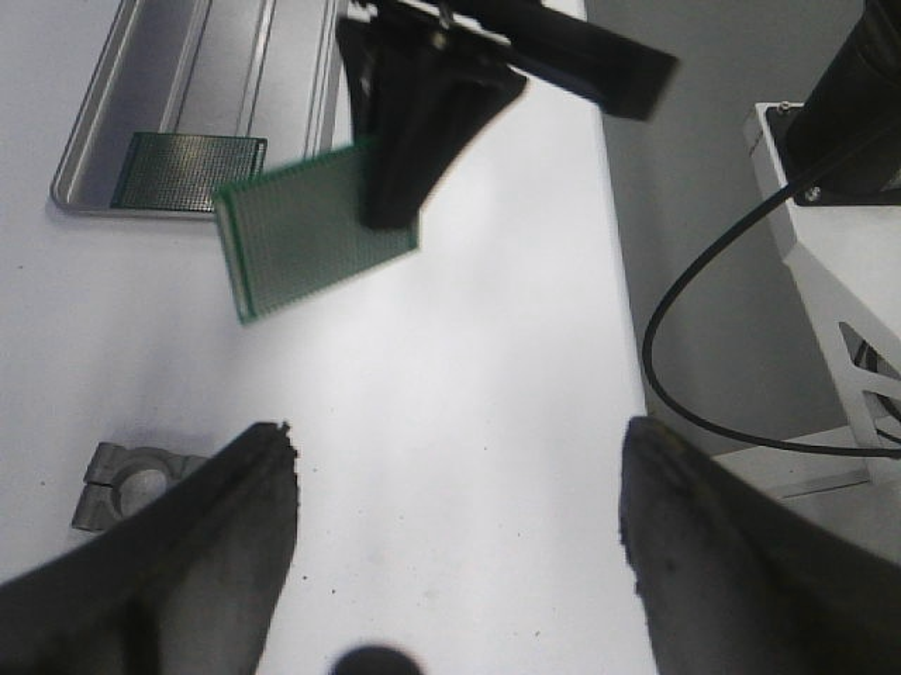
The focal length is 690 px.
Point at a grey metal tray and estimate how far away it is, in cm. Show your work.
Pixel: (227, 69)
Edge pixels: (80, 108), (332, 108)
Span in the image = 332 - 80 = 252 px
Actual span ≈ 15.9 cm
Depth = focal length × actual span / span in the image = 690 × 15.9 / 252 = 43.5 cm
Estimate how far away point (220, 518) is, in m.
0.077
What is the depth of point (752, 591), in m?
0.072
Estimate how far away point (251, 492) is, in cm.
8.9
